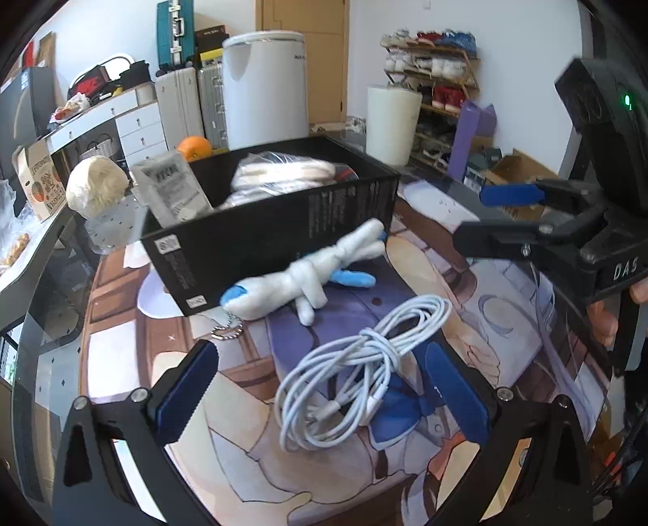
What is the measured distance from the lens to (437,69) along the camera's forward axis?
98.9cm

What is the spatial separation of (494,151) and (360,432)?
1551mm

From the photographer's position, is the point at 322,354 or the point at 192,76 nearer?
the point at 322,354

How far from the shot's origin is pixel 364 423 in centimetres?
10.6

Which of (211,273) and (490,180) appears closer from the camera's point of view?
(211,273)

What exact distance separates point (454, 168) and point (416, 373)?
1481 mm

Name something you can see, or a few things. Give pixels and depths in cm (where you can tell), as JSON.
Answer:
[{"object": "coiled white cable", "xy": [357, 372]}, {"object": "black box", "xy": [259, 227], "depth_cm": 14.3}, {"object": "plush toy", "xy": [300, 279], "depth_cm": 14.8}]

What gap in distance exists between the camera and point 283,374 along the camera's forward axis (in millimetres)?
136

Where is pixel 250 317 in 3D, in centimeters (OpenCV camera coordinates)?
(-4.3, 2.8, 14.1)

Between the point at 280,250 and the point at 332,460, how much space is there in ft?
0.43

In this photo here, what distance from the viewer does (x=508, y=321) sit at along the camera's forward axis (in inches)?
6.25

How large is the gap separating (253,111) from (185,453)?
400mm

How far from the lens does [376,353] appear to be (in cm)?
12.4

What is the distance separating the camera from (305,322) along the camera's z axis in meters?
0.16

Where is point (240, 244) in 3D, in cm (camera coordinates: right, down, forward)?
(-5.0, -1.5, 14.5)

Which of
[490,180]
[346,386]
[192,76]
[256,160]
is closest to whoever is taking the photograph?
[346,386]

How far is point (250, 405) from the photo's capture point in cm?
12.1

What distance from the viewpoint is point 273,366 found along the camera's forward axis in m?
0.14
